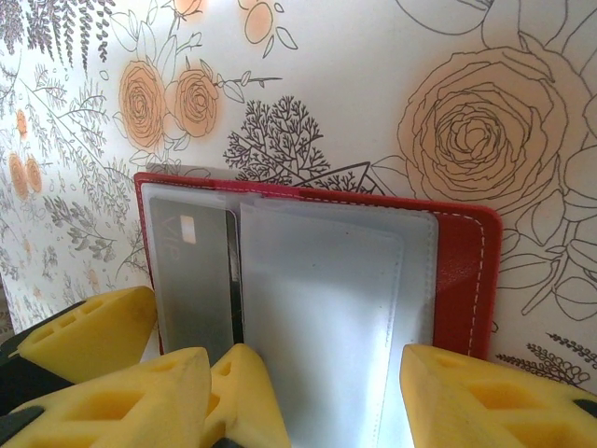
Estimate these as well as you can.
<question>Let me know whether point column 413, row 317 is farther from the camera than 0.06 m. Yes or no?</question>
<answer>yes</answer>
